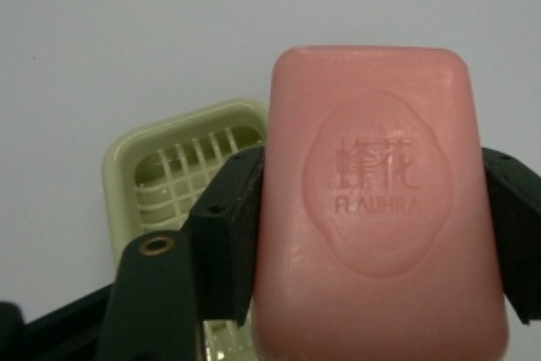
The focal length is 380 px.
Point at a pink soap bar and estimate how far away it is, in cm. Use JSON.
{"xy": [380, 283], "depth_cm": 7.2}
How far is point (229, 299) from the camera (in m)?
0.071
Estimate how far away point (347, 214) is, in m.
0.077
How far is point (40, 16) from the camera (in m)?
0.259
